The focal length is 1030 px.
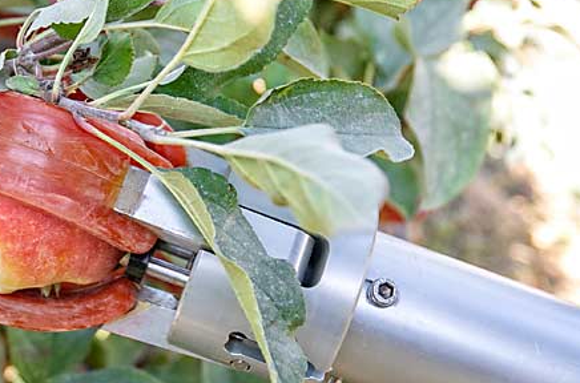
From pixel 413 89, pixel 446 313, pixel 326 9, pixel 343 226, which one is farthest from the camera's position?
pixel 326 9

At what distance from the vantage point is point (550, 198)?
2434mm

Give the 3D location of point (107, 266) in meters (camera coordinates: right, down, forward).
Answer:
(-0.07, 0.03, 0.42)

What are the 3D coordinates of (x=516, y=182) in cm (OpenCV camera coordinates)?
(54, -2, 251)

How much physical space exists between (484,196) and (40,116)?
2.14 meters

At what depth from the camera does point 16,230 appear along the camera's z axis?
388mm

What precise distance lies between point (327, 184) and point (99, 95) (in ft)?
0.53

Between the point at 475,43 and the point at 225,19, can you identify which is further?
the point at 475,43

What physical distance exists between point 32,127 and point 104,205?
0.13 feet

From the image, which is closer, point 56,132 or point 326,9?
point 56,132

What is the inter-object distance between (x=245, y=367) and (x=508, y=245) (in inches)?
75.6

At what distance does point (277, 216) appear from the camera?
0.42 meters

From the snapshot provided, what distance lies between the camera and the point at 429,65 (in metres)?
0.64

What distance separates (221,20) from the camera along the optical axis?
34 centimetres

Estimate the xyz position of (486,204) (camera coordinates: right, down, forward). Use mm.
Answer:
(453, 28, 2411)

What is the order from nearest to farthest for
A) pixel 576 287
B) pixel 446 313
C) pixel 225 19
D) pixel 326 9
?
1. pixel 225 19
2. pixel 446 313
3. pixel 326 9
4. pixel 576 287

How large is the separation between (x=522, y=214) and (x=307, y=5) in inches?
80.3

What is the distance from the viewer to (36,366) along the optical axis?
0.66m

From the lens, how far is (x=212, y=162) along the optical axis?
1.38 ft

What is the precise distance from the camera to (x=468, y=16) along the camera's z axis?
26.8 inches

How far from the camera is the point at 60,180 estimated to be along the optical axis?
1.23ft

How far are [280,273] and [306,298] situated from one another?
2 cm

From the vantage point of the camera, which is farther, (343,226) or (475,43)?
(475,43)
